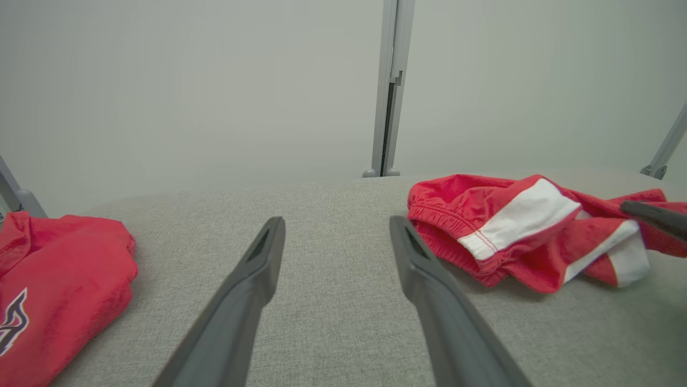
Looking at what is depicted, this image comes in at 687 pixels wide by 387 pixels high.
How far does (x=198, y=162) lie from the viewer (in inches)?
27.09

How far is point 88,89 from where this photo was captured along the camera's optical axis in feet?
1.85

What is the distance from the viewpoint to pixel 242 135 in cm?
66.9

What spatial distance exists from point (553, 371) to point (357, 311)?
0.14m

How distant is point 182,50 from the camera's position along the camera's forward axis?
1.832ft

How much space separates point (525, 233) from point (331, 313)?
0.525 ft

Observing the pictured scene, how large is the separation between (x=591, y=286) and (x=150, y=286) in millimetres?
396

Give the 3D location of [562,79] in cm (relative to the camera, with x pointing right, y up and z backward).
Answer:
(60.0, 33.7, -70.0)

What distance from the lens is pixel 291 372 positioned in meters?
0.17

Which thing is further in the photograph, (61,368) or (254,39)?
(254,39)

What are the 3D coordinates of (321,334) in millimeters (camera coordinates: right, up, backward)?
(-17, -97, -193)

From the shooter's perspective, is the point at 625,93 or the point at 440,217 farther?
the point at 625,93

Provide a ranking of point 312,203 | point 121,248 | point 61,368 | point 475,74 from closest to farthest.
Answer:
point 61,368
point 121,248
point 312,203
point 475,74

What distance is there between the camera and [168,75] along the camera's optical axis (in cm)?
57.8

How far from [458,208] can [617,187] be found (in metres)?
0.41

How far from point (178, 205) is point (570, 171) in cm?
67.7

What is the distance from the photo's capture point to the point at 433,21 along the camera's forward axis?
23.70 inches

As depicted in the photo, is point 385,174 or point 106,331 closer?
point 106,331

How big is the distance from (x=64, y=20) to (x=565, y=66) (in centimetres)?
117.7

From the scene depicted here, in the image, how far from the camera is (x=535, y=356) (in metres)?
0.18

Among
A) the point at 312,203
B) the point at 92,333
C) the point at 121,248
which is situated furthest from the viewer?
the point at 312,203

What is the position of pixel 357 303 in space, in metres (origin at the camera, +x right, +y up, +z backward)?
(0.011, -0.082, -0.216)

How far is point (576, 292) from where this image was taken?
0.731 feet
